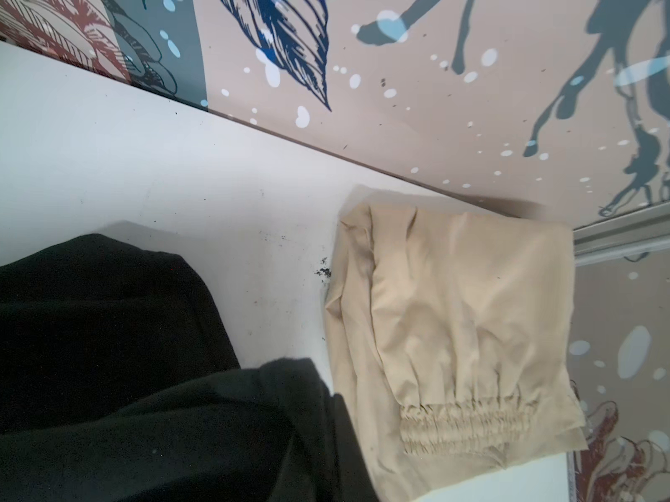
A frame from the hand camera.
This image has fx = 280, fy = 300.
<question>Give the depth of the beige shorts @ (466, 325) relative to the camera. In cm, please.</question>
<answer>Roughly 29.5 centimeters.</answer>
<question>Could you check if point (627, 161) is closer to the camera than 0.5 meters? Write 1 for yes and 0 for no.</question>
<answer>1</answer>
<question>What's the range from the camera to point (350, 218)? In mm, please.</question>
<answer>Somewhere near 323 millimeters.</answer>
